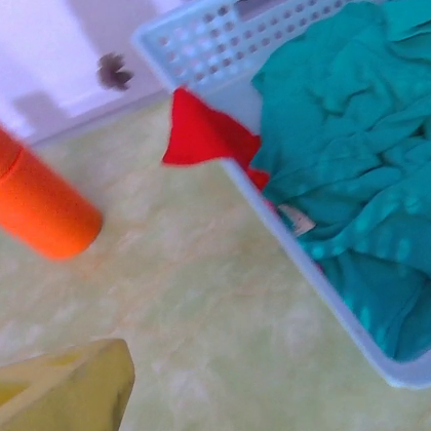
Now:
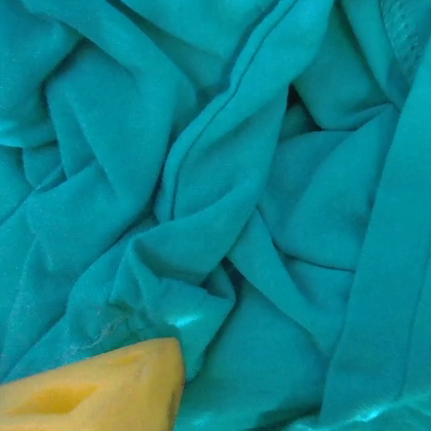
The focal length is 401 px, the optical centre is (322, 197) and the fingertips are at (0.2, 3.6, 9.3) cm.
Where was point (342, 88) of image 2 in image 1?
out of view
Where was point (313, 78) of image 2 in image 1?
[430, 122]
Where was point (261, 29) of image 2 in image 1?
[420, 99]
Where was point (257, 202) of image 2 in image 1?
[399, 142]
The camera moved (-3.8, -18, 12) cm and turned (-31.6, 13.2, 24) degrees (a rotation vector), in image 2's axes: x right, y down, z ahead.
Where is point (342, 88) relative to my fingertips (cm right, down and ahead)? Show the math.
In image 1: out of view, so can't triangulate
Depth ≈ 9.9 cm
Right of the camera = (x − centre x) × depth / focal length = (342 − 322) × 9.9 / 401 = 0.5 cm
Down from the camera = (y − centre y) × depth / focal length = (88 − 197) × 9.9 / 401 = -2.7 cm
Offset = (right, down, depth) − fingertips = (0.5, -2.7, 9.9) − (0.2, 3.6, 9.3) = (0.3, -6.3, 0.6) cm
Would closing now pinch that exact spot? no
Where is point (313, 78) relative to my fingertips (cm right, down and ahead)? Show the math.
In image 1: (430, 122)
Lens distortion: small
Corrected for the turn = (430, 122) rotated by (31.6, -13.2, -24) degrees = (247, -187)
Parallax in y = -187 − 78 = -265 px
Pixels from centre = -187 − 197 = -384 px
Depth = (focal length × move down − pixels from centre × move ahead) / parallax = (401 × (-18) − (-384) × 12) / (-265) = (-7218 − (-4608)) / (-265) = -2610 / (-265) = 9.8 cm
Right of the camera = (x − centre x) × depth / focal length = (313 − 322) × 9.8 / 401 = -0.2 cm
Down from the camera = (y − centre y) × depth / focal length = (78 − 197) × 9.8 / 401 = -2.9 cm
Offset = (right, down, depth) − fingertips = (-0.2, -2.9, 9.8) − (0.2, 3.6, 9.3) = (-0.4, -6.5, 0.5) cm
Would closing now pinch that exact spot? no
